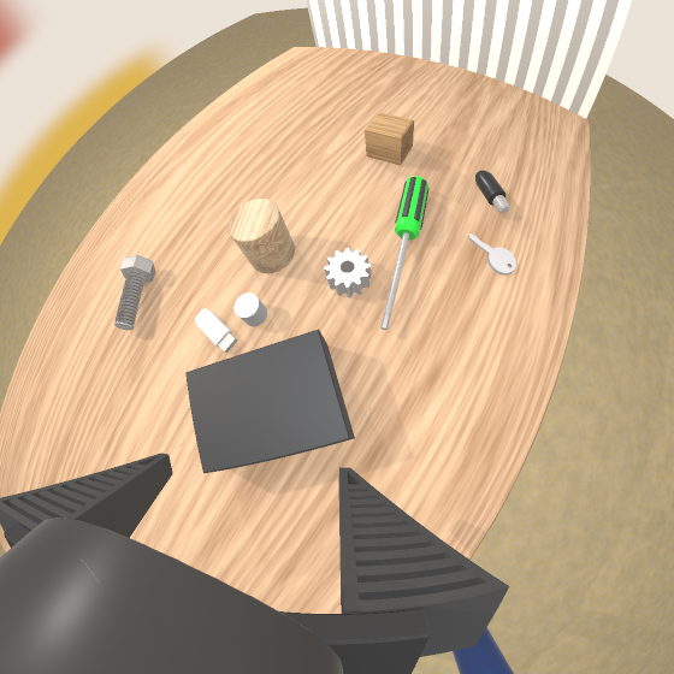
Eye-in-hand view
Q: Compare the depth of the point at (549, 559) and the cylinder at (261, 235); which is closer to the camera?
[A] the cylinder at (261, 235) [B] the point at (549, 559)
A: [A]
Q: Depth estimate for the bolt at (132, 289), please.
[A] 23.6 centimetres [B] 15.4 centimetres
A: [A]
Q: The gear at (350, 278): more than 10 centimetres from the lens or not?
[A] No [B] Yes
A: [B]
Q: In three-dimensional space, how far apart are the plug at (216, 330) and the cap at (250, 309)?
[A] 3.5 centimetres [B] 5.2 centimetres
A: [A]
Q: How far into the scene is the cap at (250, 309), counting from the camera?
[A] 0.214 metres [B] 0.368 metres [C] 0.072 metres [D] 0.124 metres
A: [A]
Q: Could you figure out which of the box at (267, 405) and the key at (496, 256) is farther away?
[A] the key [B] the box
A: [A]
